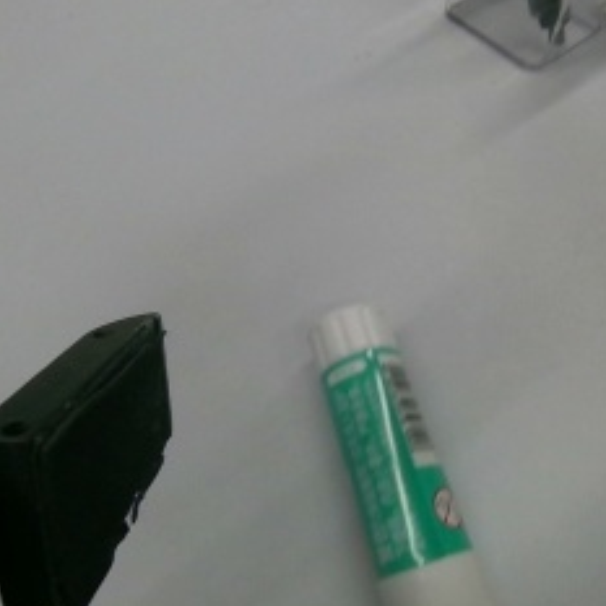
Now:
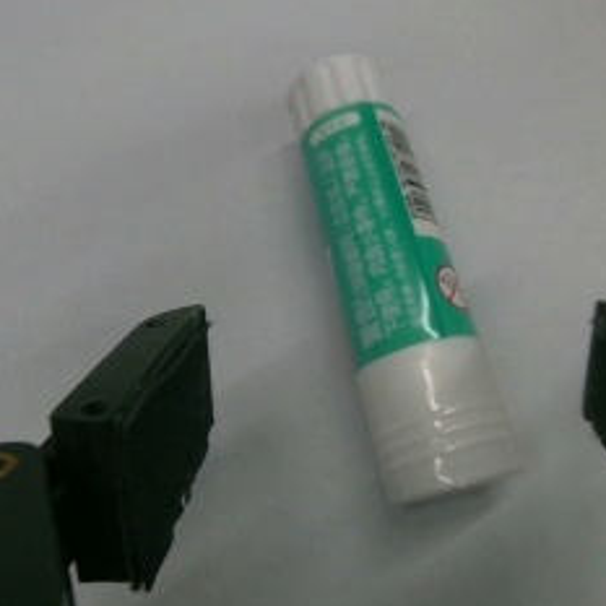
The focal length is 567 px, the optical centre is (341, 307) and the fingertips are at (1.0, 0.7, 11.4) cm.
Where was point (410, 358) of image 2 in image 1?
[409, 582]
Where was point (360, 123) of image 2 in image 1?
[366, 369]
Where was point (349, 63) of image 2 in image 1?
[355, 312]
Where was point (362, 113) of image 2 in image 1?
[368, 358]
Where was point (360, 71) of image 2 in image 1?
[363, 318]
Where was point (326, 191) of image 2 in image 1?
[343, 428]
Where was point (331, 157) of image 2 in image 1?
[345, 399]
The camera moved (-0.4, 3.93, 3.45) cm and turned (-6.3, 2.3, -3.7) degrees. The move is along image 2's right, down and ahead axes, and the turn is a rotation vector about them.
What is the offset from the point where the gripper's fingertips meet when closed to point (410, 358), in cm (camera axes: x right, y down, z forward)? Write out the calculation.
Match in image 1: (409, 582)
Lens distortion: small
With the camera's turn undone = (409, 582) rotated by (6.3, -2.3, 3.7) degrees = (368, 511)
Shift in y = 511 - 358 = 153 px
Pixels from centre = 511 - 307 = 204 px
Depth = (focal length · move down - pixels from centre · move ahead) / shift = (567 · 3.93 - 204 · 3.45) / 153 = (2228.31 - 703.8) / 153 = 1524.51 / 153 = 10.0 cm
Right of the camera = (x - centre x) · depth / focal length = (410 - 341) · 10.0 / 567 = 1.2 cm
Down from the camera = (y - centre y) · depth / focal length = (358 - 307) · 10.0 / 567 = 0.9 cm
From the fingertips = (right, down, depth) - fingertips = (1.2, 0.9, 10.0) - (1.0, 0.7, 11.4) = (0.2, 0.2, -1.4) cm
Between the fingers? yes
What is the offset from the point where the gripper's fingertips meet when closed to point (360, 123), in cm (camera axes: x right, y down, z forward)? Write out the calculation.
Match in image 1: (366, 369)
Lens distortion: small
With the camera's turn undone = (366, 369) rotated by (6.3, -2.3, 3.7) degrees = (341, 307)
Shift in y = 307 - 123 = 184 px
Pixels from centre = 307 - 307 = 0 px
Depth = (focal length · move down - pixels from centre · move ahead) / shift = (567 · 3.93 - 0 · 3.45) / 184 = (2228.31 - 0) / 184 = 2228.31 / 184 = 12.1 cm
Right of the camera = (x - centre x) · depth / focal length = (360 - 341) · 12.1 / 567 = 0.4 cm
Down from the camera = (y - centre y) · depth / focal length = (123 - 307) · 12.1 / 567 = -3.9 cm
From the fingertips = (right, down, depth) - fingertips = (0.4, -3.9, 12.1) - (1.0, 0.7, 11.4) = (-0.6, -4.6, 0.7) cm
Between the fingers? no
